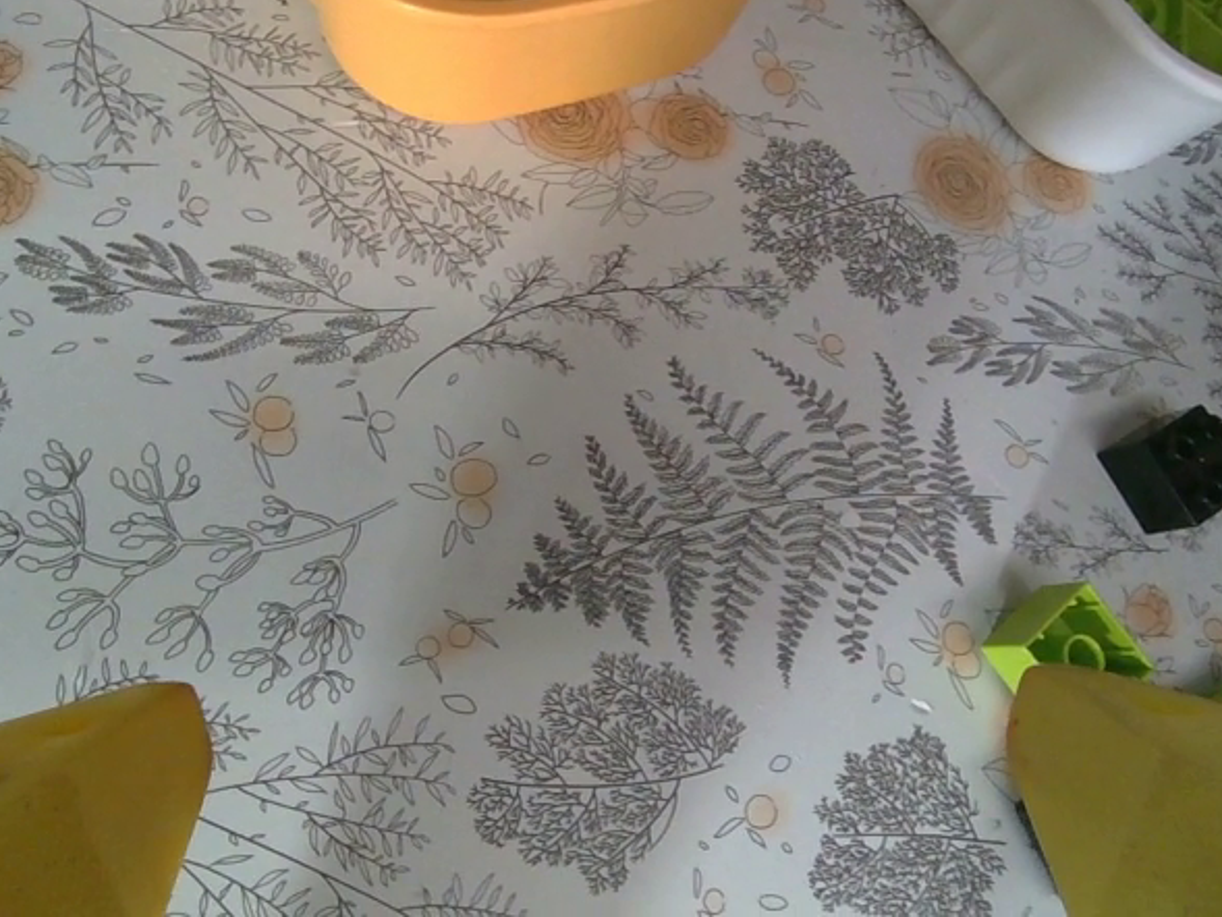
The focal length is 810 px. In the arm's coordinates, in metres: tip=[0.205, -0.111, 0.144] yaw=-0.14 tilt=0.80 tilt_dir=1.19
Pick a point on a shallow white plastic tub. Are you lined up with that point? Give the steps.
Shallow white plastic tub: pixel (1090, 86)
Going straight down, the gripper lands at: (489, 699)
Offset right in the picture ≈ 0.188 m
Offset up in the picture ≈ 0.191 m
Picture right, in the arm's axes = (cos(yaw), sin(yaw)) = (cos(-0.14), sin(-0.14)) = (0.990, -0.140)
Picture up, in the arm's axes = (-sin(yaw), cos(yaw)) = (0.140, 0.990)
Move = offset right × picture right + offset up × picture up = 0.188 × (0.990, -0.140) + 0.191 × (0.140, 0.990) = (0.213, 0.163) m
Target = tip + move = (0.205, -0.111) + (0.213, 0.163) = (0.418, 0.052) m
Length of the move = √(0.213² + 0.163²) = 0.268 m
Lined up (within 0.02 m)? 0.268 ≥ 0.02, so no
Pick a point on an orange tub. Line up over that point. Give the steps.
Orange tub: pixel (430, 23)
Going straight down, the gripper lands at: (489, 699)
Offset right in the picture ≈ -0.026 m
Offset up in the picture ≈ 0.157 m
Picture right, in the arm's axes = (cos(yaw), sin(yaw)) = (cos(-0.14), sin(-0.14)) = (0.990, -0.140)
Picture up, in the arm's axes = (-sin(yaw), cos(yaw)) = (0.140, 0.990)
Move = offset right × picture right + offset up × picture up = -0.026 × (0.990, -0.140) + 0.157 × (0.140, 0.990) = (-0.004, 0.159) m
Target = tip + move = (0.205, -0.111) + (-0.004, 0.159) = (0.201, 0.048) m
Length of the move = √((-0.004)² + 0.159²) = 0.159 m
Lined up to begin with (within 0.02 m)? 0.159 ≥ 0.02, so no
